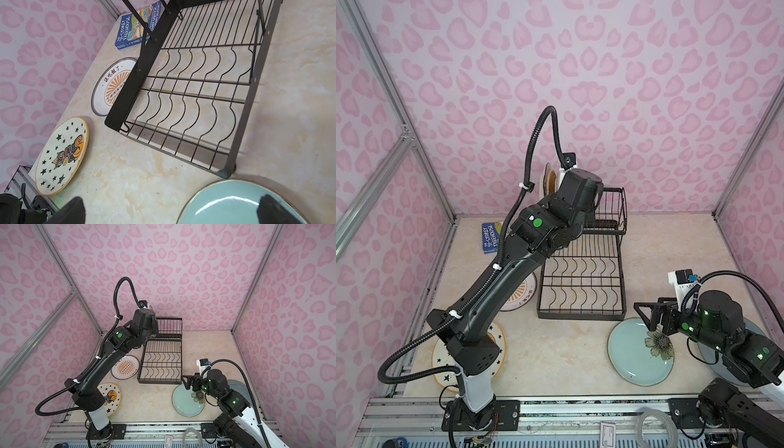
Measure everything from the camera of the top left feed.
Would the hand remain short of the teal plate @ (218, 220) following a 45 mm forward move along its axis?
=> yes
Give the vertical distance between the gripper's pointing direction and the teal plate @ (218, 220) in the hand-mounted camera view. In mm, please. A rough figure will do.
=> down: 178
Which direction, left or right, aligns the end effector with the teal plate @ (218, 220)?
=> right
